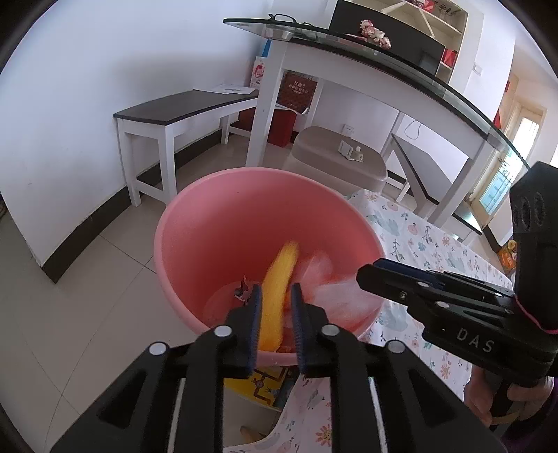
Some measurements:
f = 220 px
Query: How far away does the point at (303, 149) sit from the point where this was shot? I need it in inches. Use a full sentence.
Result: From the viewpoint of this photo, the point at (303, 149) is 19.4 inches away.
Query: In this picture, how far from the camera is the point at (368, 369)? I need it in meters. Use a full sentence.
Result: Looking through the camera, the point at (368, 369) is about 0.063 meters away.
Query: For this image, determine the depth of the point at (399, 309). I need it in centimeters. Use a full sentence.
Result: The point at (399, 309) lies at roughly 20.5 centimeters from the camera.
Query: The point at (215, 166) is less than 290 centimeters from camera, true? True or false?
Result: true
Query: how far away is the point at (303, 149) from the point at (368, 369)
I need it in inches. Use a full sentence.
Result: The distance of the point at (368, 369) from the point at (303, 149) is about 19.8 inches.
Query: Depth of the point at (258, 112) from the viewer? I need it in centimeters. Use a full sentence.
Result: The point at (258, 112) appears at a camera distance of 48.5 centimeters.
